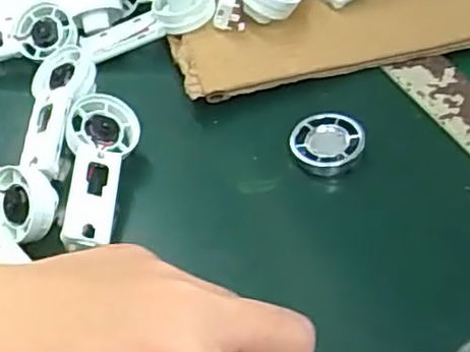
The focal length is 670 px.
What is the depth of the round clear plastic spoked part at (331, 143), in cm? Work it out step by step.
Edge pixels: (287, 143), (365, 143)
Real span ≈ 4.3 cm
Span in pixels = 365 − 287 = 78 px
Distance from the camera = focal length × real span ÷ span in pixels = 670 × 4.3 ÷ 78 = 36.9 cm
